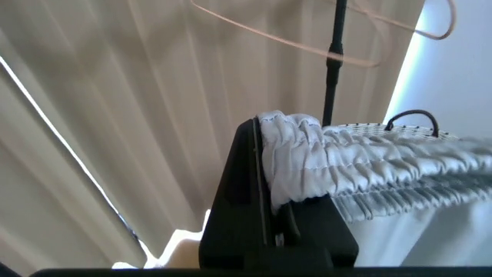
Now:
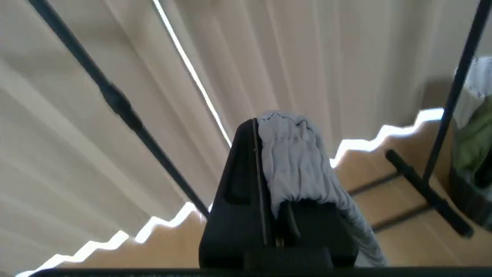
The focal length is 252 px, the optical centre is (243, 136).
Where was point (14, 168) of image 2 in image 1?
out of view
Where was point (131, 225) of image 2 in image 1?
out of view
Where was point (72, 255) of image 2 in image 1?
out of view
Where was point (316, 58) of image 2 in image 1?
[206, 121]
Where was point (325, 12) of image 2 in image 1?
[211, 82]
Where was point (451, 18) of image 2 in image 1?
[317, 91]
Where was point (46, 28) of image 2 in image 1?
out of view
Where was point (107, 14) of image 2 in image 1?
out of view
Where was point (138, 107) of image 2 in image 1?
out of view
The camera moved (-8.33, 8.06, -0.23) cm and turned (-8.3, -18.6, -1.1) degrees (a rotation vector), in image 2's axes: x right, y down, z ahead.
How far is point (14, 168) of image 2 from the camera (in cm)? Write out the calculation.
In image 1: out of view, so can't triangulate
Depth: about 81.3 cm
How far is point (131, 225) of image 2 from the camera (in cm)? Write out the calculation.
In image 1: out of view, so can't triangulate
Depth: about 115.3 cm
